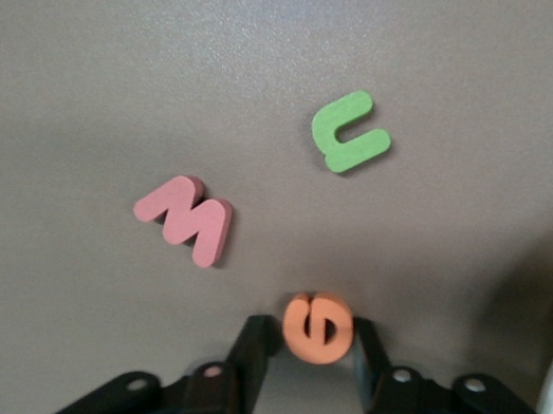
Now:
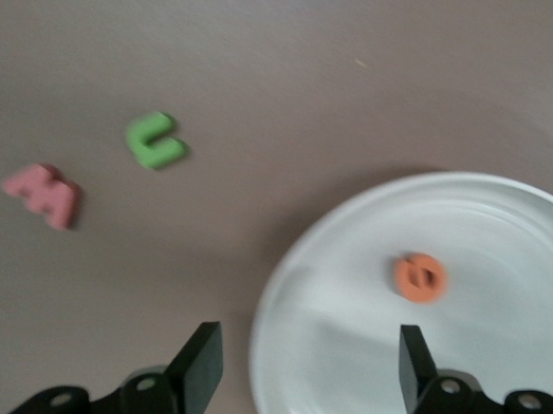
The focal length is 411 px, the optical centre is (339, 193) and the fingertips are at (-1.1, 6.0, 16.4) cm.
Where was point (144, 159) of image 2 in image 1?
[333, 159]
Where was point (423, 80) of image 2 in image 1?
out of view
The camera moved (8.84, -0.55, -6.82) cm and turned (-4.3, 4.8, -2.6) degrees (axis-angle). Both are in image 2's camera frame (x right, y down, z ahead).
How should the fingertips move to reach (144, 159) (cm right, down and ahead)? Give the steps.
Same point in image 1: (333, 159)
Lens distortion: small
Corrected for the turn = (333, 159) rotated by (4.3, -4.8, 2.6) degrees = (301, 126)
Parallax in x = 301 − 144 = 157 px
Pixels from centre = 301 − 339 = -38 px
Depth = (focal length × move right − pixels from centre × move ahead) / parallax = (411 × 8.84 − (-38) × (-6.82)) / 157 = (3633.24 − 259.16) / 157 = 3374.08 / 157 = 21.5 cm
Right of the camera = (x − centre x) × depth / focal length = (144 − 339) × 21.5 / 411 = -10.2 cm
Down from the camera = (y − centre y) × depth / focal length = (159 − 193) × 21.5 / 411 = -1.8 cm
From the fingertips = (right, down, depth) − fingertips = (-10.2, -1.8, 21.5) − (-1.1, 6.0, 16.4) = (-9.1, -7.8, 5.1) cm
Is that point where the fingertips would close? no
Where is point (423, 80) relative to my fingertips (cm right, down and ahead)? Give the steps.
Same point in image 1: out of view, so can't triangulate
Estimated depth ≈ 20.9 cm
Right of the camera = (x − centre x) × depth / focal length = (423 − 339) × 20.9 / 411 = 4.3 cm
Down from the camera = (y − centre y) × depth / focal length = (80 − 193) × 20.9 / 411 = -5.7 cm
From the fingertips = (right, down, depth) − fingertips = (4.3, -5.7, 20.9) − (-1.1, 6.0, 16.4) = (5.4, -11.7, 4.5) cm
Is that point where the fingertips would close? no
